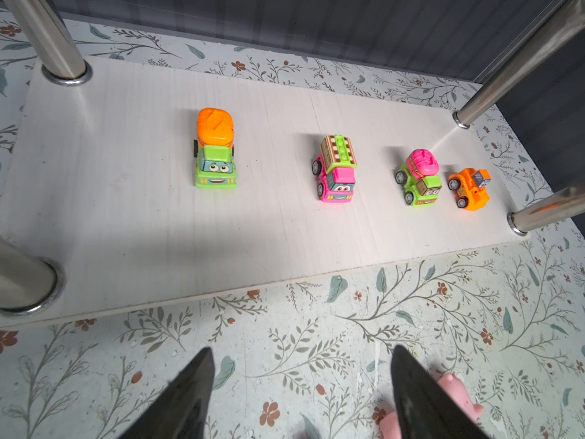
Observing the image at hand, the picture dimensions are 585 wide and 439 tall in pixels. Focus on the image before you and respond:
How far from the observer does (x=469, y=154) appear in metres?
0.331

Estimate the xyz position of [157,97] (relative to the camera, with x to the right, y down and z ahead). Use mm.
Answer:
(-115, -98, 217)

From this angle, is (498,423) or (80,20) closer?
(498,423)

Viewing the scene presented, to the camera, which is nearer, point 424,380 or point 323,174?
point 424,380

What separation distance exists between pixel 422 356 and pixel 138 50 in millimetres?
477

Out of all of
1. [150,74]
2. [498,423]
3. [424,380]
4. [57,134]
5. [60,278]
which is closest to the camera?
[424,380]

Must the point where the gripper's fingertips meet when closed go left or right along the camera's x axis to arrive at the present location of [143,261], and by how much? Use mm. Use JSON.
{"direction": "left", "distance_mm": 100}

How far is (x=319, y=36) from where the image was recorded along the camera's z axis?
1.419ft

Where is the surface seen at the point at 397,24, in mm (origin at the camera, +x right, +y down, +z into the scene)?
(194, -334, 443)

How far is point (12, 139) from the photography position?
0.759ft

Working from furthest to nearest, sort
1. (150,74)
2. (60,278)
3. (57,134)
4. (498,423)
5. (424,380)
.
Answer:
(498,423), (150,74), (57,134), (60,278), (424,380)

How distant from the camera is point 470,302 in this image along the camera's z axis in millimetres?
311

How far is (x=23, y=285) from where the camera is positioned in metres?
0.126

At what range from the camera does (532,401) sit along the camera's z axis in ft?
0.919

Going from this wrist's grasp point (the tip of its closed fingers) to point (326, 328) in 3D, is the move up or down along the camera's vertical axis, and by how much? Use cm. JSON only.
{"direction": "down", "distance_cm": 5.1}

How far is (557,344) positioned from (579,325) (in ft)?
0.234

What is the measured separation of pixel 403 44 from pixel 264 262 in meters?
0.526

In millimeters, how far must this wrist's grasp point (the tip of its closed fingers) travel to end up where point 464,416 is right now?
53

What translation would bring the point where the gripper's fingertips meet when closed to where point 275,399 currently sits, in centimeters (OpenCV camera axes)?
(-1.7, 9.2, 11.6)

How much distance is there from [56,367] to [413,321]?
1.052 ft

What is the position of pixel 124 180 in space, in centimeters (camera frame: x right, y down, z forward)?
(-11.9, -2.6, 18.1)

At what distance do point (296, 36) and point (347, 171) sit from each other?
0.339 m

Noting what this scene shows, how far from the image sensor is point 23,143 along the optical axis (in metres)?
0.172

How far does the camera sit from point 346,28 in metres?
0.430

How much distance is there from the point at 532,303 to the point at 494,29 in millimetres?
519

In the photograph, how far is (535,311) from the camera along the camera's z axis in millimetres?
340

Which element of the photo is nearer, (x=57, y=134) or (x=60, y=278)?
(x=60, y=278)
